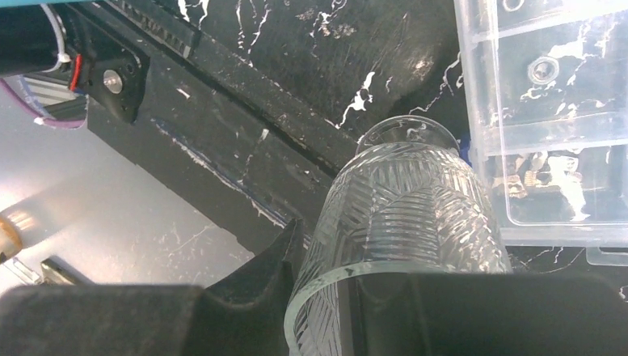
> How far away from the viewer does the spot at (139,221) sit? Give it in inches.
15.2 inches
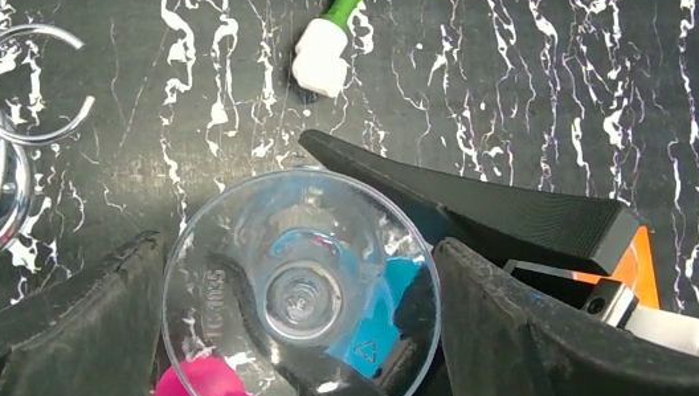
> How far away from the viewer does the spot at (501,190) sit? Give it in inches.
7.8 inches
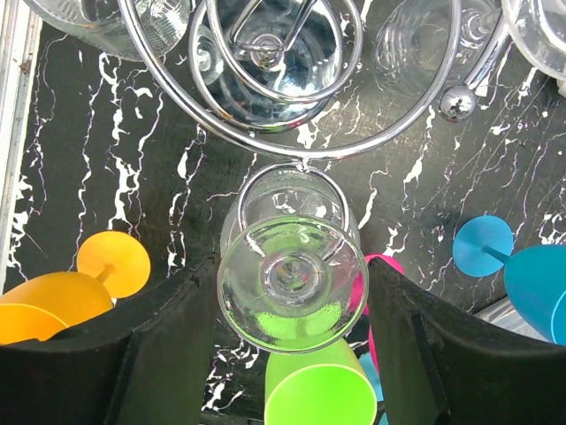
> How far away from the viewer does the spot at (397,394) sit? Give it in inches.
3.7 inches
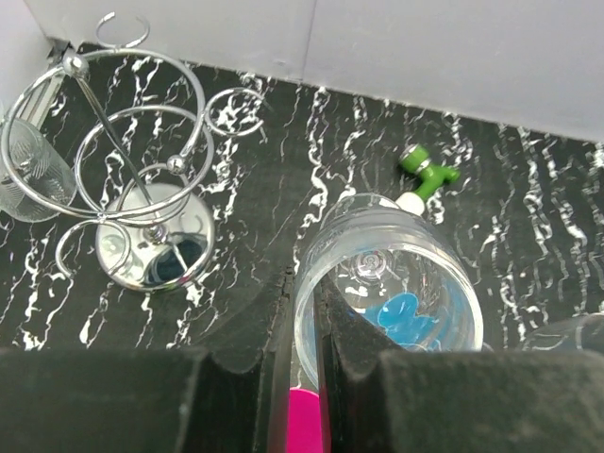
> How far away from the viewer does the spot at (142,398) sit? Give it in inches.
1.2 inches
